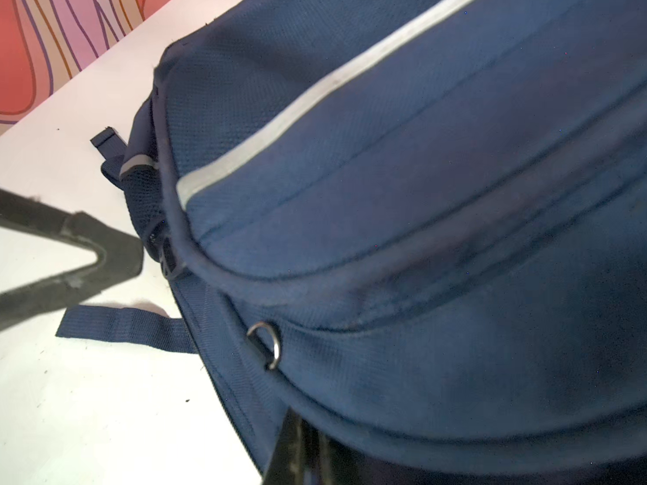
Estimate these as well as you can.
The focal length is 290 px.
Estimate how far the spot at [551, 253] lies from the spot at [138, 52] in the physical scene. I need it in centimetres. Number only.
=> 48.6
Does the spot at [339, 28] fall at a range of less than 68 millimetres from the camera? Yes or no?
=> no
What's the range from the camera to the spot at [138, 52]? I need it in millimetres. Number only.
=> 376
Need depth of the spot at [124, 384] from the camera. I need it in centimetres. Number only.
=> 20.7
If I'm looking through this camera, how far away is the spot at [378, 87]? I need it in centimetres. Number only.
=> 8.7
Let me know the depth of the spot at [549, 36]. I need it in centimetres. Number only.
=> 7.8
